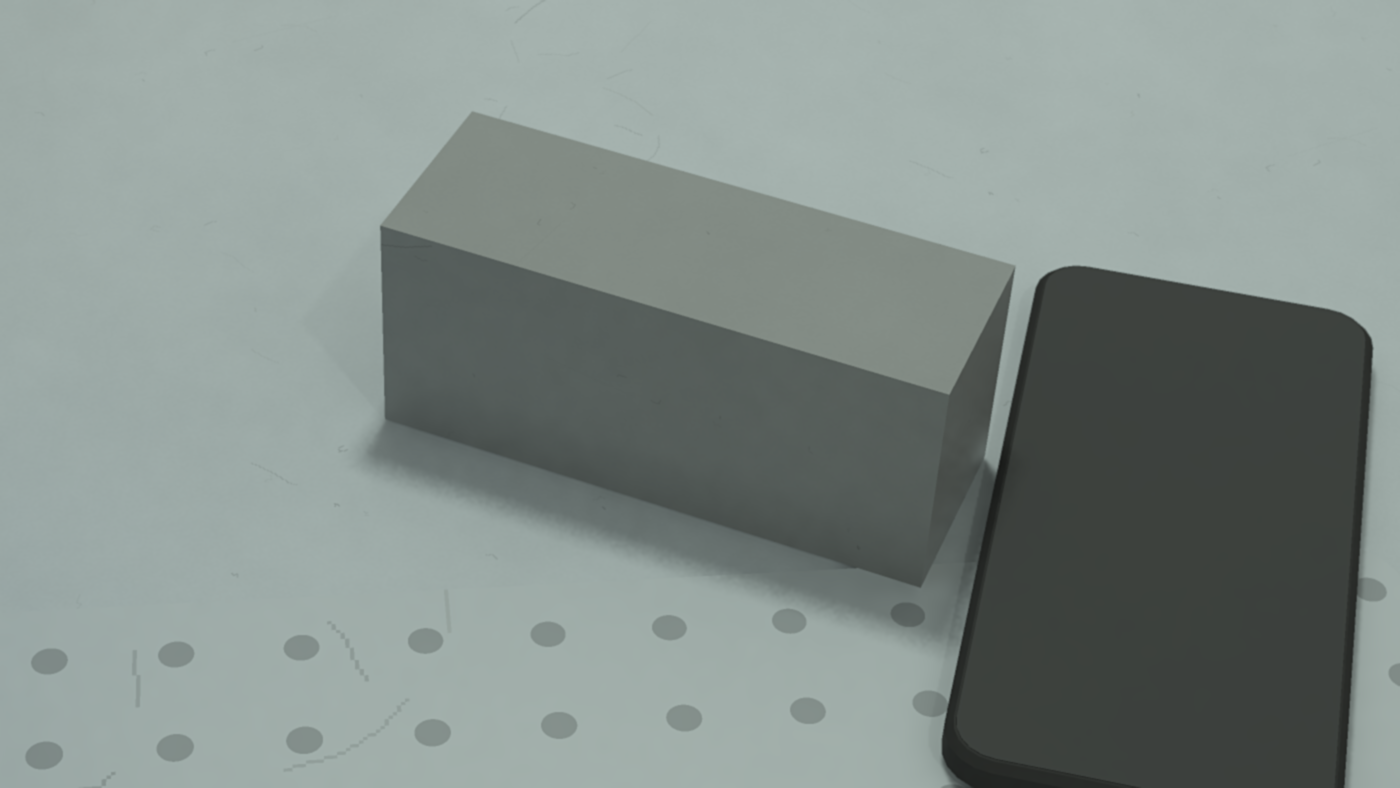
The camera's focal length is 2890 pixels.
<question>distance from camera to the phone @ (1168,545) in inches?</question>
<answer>Roughly 21.5 in from the viewpoint.</answer>
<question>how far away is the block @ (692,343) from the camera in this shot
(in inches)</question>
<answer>Depth: 20.8 in.</answer>
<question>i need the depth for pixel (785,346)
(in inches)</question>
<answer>Around 20.5 in.</answer>
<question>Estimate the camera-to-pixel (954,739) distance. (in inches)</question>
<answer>About 19.9 in.</answer>
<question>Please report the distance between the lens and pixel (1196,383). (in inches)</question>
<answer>It's about 22.9 in away.</answer>
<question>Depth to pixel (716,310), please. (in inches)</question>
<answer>Depth: 20.7 in.</answer>
